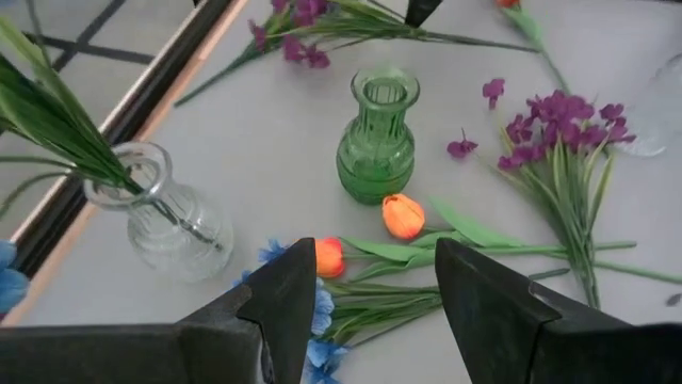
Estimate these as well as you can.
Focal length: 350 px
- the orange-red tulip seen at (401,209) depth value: 31.2 centimetres
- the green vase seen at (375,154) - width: 5.9 centimetres
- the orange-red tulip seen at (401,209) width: 3.8 centimetres
